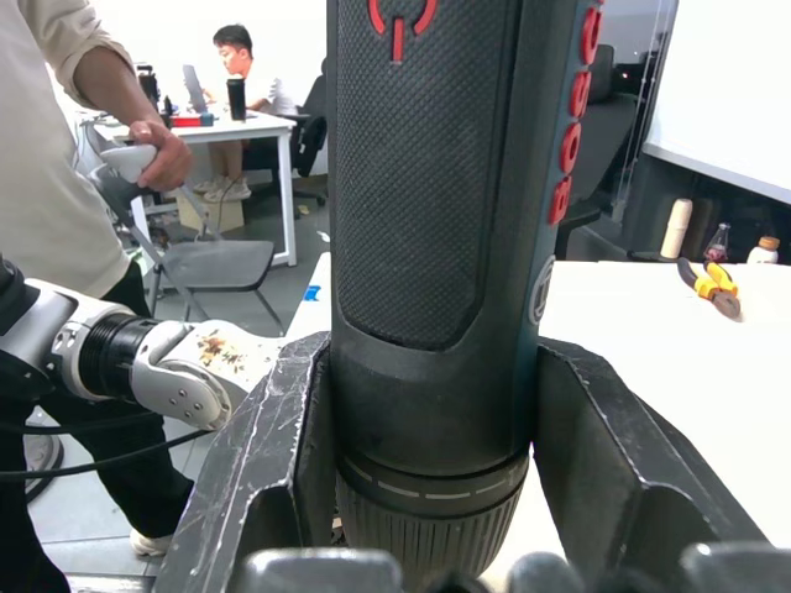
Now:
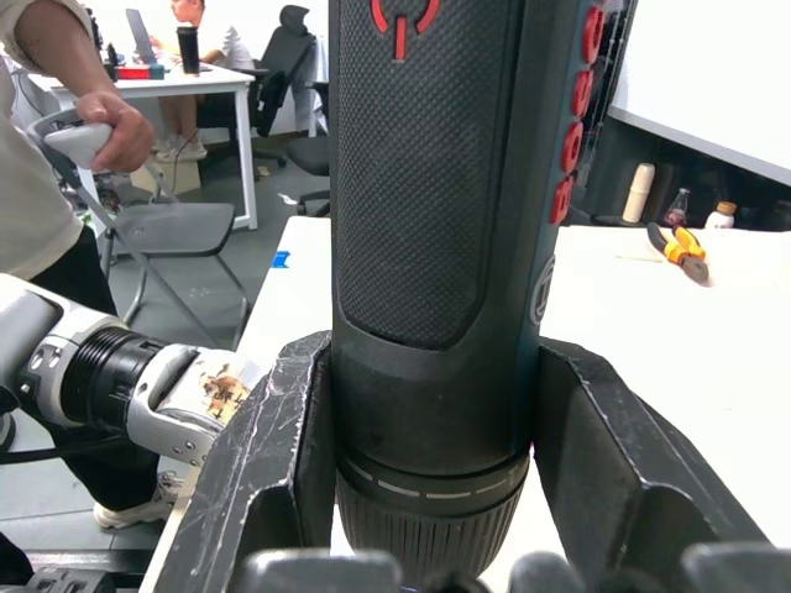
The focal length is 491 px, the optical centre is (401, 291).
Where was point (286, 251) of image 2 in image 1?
[317, 285]
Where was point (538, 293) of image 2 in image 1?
on the gripper
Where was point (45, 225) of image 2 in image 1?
[99, 260]
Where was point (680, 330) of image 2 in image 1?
[708, 365]
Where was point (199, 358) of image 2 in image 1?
moved
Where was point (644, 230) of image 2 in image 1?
[675, 265]
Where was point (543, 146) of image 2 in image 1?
on the gripper
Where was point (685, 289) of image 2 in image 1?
[715, 324]
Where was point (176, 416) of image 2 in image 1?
moved
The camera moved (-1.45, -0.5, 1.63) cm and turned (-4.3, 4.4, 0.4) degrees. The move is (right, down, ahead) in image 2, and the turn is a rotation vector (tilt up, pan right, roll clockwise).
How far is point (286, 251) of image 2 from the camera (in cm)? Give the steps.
Same point in image 1: (317, 285)
Lens distortion: small
Without the rotation = (317, 285) rotated by (4.3, -4.4, -0.4) degrees = (277, 248)
Shift in x = 277 - 286 = -9 px, too small to triangulate
Depth ~ 59.2 cm
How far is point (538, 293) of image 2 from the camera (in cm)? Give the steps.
Same point in image 1: it moves with the camera, so can't triangulate
Depth ~ 7.4 cm
